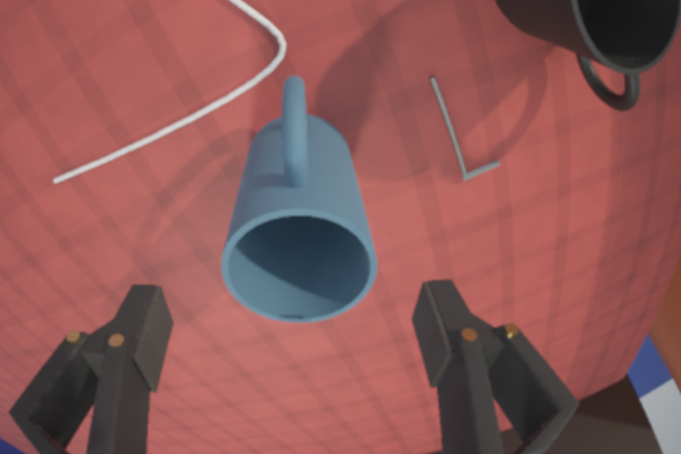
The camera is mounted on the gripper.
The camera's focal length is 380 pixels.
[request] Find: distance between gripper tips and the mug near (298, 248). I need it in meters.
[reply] About 0.097 metres from the mug near (298, 248).
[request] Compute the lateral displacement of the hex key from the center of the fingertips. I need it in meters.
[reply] That's 0.107 metres to the right.
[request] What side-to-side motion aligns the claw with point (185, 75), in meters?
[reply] Just about 0.063 metres to the left.
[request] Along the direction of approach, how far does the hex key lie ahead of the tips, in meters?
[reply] Roughly 0.129 metres.
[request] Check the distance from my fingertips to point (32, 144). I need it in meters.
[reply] About 0.240 metres.
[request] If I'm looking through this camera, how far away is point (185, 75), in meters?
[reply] Depth: 0.211 metres.
